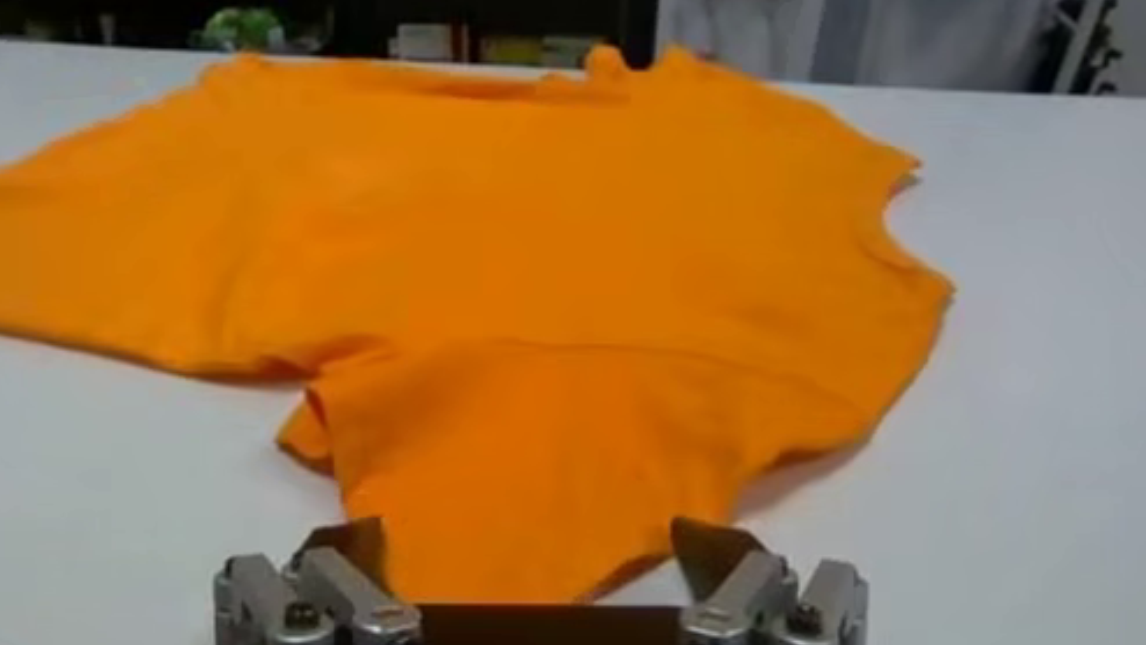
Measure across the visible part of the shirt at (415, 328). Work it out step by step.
True span ≈ 38.9 cm
Edge pixels: (27, 336), (941, 318)
Apparent span = √((941 - 27)² + (336 - 318)²) = 914 px
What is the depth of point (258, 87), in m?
0.605
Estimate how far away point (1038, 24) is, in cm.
158.6
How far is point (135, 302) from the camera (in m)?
0.347
